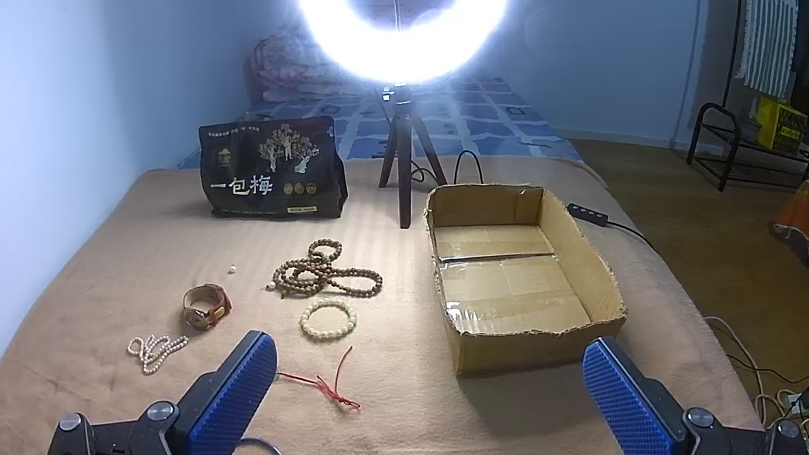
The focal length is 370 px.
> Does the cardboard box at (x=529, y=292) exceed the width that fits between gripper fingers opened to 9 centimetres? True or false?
true
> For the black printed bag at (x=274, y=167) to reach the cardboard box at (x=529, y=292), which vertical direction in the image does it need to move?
down
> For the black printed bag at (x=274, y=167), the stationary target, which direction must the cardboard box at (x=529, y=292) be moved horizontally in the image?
left
